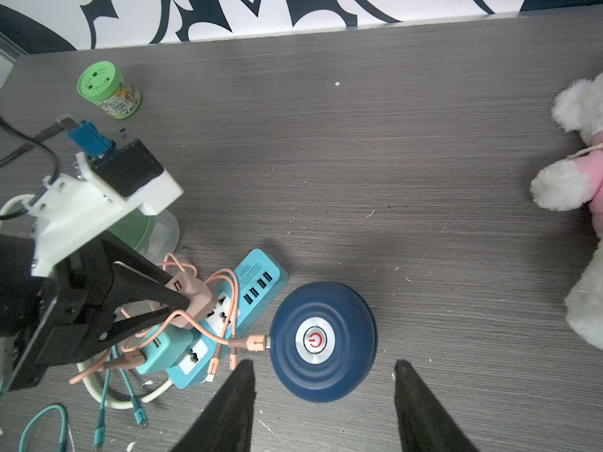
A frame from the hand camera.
(1) If we want the dark blue meat grinder seen at (324, 340) and the teal adapter seen at (163, 348) less likely to touch, which way should the teal adapter seen at (163, 348) be nudged sideways in the picture, right or left?
Solution: Left.
(2) If the gripper were lined up over the dark blue meat grinder seen at (324, 340) but meant to reach the mint green grinder seen at (143, 235), which way should it shift in the image, left or right?
Solution: Left.
(3) If the teal adapter seen at (163, 348) swapped spots with whatever lies at the centre of the frame, would the teal adapter seen at (163, 348) head right or left?
Solution: Right.
(4) To centre the mint green grinder seen at (143, 235) in the photo, should the camera be panned left or right?
Solution: Left.
